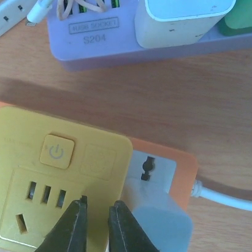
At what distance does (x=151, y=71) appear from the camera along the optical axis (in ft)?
0.618

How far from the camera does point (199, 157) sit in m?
0.191

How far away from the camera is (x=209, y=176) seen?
0.627 ft

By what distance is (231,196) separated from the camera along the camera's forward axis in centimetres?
19.1

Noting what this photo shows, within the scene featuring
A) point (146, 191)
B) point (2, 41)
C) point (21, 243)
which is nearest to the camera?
point (21, 243)

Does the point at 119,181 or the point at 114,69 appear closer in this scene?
the point at 119,181

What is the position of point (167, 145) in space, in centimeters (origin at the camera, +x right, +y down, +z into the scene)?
(3.1, 1.5, 18.9)

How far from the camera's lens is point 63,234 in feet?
0.205

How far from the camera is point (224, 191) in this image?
7.55 inches

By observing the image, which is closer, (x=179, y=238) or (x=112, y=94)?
(x=179, y=238)

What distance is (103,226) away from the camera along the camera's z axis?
95mm

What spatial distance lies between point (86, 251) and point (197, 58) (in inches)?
6.15

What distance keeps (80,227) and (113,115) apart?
4.85 inches

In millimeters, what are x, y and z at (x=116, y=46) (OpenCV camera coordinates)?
(-6, -51, 156)

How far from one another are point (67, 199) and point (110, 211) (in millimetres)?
20

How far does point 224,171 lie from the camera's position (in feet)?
0.629

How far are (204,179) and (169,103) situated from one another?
6.4 cm

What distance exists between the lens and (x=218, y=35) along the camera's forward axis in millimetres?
159

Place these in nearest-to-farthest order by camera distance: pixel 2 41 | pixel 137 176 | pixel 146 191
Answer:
pixel 146 191
pixel 137 176
pixel 2 41

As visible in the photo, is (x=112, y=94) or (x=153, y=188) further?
(x=112, y=94)

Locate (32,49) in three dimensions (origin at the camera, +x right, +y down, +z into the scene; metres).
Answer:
(-0.074, -0.060, 0.182)

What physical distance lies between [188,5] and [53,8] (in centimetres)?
8.6

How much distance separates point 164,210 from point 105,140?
41mm
